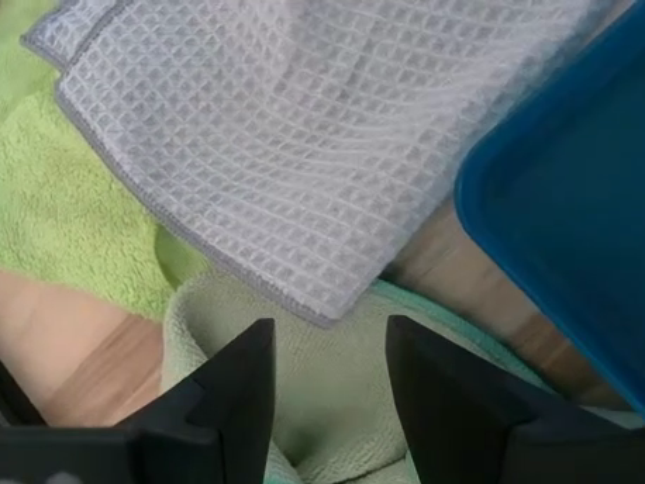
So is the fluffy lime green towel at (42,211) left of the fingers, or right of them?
left
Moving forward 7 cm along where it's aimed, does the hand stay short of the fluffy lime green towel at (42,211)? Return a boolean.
True
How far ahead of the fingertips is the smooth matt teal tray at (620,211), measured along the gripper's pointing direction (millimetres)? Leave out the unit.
71
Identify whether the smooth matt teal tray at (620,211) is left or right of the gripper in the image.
right
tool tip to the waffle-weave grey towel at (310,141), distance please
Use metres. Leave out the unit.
0.11
